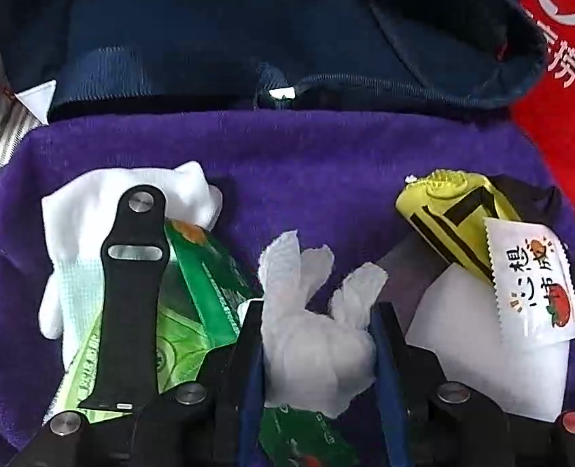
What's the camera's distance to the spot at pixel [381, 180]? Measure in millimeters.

252

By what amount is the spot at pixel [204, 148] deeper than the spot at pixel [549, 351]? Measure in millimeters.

58

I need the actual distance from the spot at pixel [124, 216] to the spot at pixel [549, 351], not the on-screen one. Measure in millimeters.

201

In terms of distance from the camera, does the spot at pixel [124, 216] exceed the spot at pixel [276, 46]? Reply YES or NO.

NO.

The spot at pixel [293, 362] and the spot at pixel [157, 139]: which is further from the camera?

spot at pixel [157, 139]

